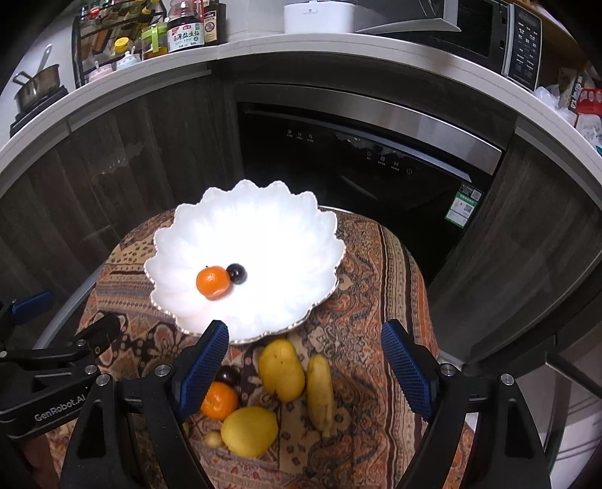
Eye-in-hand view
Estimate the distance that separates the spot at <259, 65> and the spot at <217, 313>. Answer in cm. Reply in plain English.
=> approx 50.1 centimeters
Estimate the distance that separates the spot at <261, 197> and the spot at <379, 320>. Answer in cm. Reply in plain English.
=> approx 27.6 centimeters
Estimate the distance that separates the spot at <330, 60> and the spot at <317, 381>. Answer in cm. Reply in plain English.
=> approx 48.9 centimeters
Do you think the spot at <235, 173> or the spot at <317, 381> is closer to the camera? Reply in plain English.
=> The nearer one is the spot at <317, 381>.
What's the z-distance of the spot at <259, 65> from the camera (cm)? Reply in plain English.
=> Maybe 36.6 centimeters.
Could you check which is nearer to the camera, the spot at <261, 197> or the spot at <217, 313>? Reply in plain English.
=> Looks like the spot at <217, 313>.
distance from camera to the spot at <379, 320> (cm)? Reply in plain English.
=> That's 30.0 centimeters.
